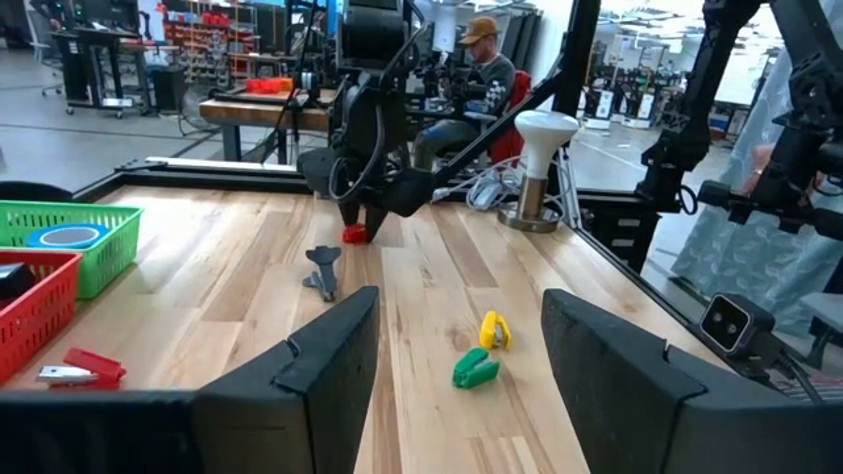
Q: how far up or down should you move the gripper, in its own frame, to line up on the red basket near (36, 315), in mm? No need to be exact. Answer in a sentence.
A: Go 104 millimeters down.
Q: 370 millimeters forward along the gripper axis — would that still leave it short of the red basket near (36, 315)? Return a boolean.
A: false
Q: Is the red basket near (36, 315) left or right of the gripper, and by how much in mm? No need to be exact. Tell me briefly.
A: Best guess: 302 millimeters left.
